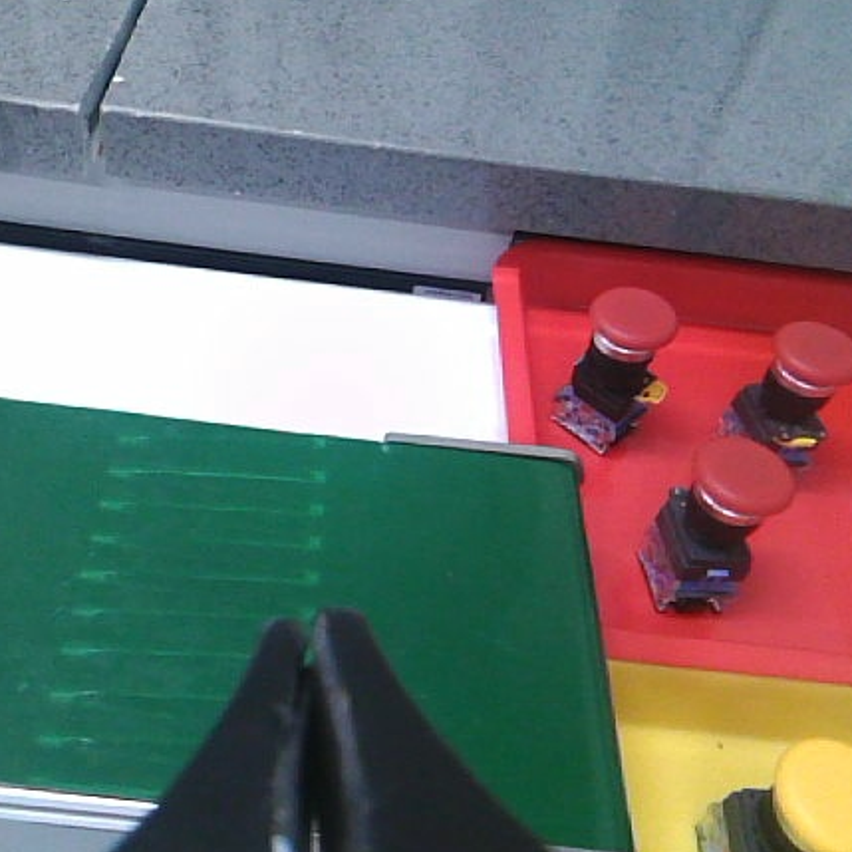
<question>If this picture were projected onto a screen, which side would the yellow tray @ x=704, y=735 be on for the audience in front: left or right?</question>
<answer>right</answer>
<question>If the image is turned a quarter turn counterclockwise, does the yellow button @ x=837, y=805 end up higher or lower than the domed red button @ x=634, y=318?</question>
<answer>higher</answer>
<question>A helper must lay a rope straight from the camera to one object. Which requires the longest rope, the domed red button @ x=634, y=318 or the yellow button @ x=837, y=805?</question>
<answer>the domed red button</answer>
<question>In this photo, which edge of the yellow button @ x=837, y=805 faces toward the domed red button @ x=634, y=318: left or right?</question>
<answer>left</answer>
